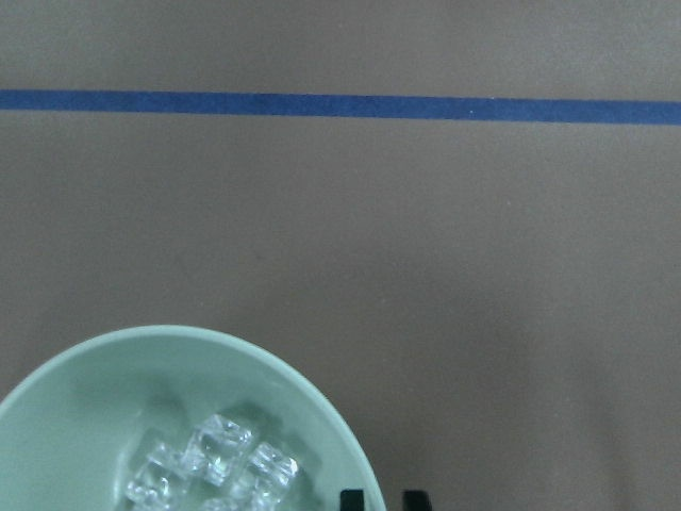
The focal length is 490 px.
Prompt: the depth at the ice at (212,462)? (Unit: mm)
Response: 185mm or so.

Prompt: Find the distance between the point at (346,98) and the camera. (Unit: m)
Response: 0.211m or so.

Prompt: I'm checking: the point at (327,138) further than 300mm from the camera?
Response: no

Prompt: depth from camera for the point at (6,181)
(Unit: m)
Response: Roughly 0.223m.

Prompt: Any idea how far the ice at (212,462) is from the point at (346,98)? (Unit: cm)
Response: About 15.6cm.

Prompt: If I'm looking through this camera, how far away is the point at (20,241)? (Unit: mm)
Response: That's 218mm.

